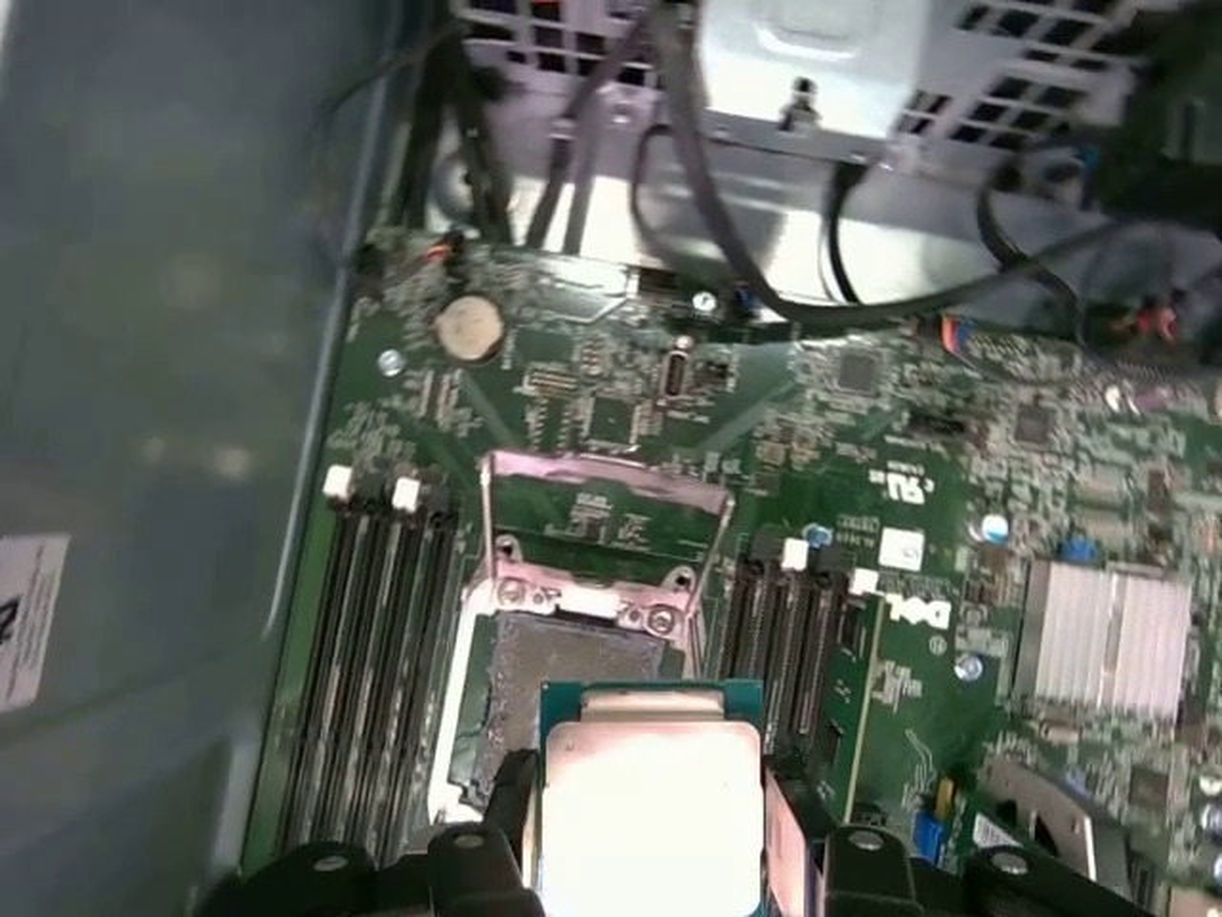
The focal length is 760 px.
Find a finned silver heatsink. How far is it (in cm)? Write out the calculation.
Position in the image: (1104, 631)
Edge pixels: (1024, 627), (1185, 651)
Apparent size = √((1185 - 1024)² + (651 - 627)²) = 163 px
True size ≈ 5.0 cm
Depth = focal length · true size / apparent size = 760 · 5.0 / 163 = 23.3 cm
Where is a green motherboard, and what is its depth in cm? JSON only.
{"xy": [961, 568], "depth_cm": 23.9}
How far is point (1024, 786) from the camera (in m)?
0.194
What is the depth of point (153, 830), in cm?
18.6
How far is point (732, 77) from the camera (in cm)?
16.4
